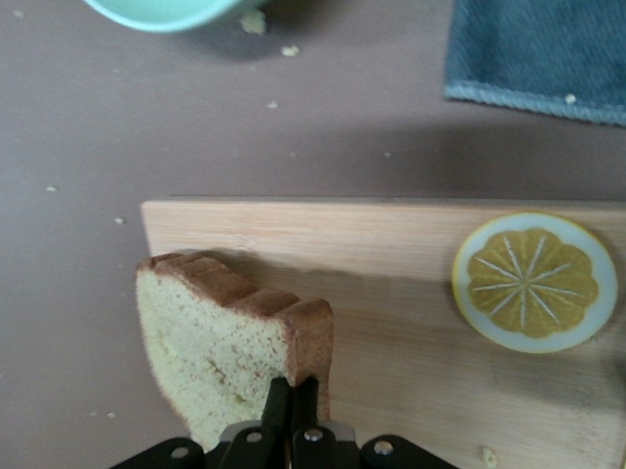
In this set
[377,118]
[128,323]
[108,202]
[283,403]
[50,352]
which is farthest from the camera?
[50,352]

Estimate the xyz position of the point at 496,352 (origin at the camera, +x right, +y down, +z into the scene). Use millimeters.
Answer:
(79, 51, 179)

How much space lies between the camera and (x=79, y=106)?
10.41 inches

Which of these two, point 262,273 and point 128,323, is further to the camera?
point 128,323

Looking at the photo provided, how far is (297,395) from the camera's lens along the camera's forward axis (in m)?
0.143

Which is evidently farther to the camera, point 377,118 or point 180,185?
point 180,185

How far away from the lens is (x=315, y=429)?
117 mm

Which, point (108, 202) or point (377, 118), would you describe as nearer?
point (377, 118)

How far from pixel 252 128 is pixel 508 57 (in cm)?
11.9

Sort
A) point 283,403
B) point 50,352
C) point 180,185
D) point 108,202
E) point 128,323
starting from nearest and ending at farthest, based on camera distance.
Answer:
point 283,403 < point 180,185 < point 108,202 < point 128,323 < point 50,352

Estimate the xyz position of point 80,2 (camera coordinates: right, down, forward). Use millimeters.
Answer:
(-130, -129, 241)

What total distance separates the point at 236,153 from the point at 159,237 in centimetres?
7.1

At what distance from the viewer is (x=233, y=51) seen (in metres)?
0.207

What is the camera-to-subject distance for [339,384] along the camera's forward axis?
0.221 meters

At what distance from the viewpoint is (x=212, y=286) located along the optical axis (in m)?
0.178

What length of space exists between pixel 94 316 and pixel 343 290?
218 mm

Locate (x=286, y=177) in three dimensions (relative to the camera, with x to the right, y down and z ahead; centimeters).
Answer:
(-1.3, -2.9, 21.5)

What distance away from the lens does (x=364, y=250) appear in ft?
0.634

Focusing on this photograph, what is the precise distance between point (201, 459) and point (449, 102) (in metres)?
0.154

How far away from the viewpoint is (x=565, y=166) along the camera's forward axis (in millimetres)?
159

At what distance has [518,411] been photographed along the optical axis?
18.2 centimetres

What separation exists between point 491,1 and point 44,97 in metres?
0.267

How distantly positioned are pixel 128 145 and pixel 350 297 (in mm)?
162
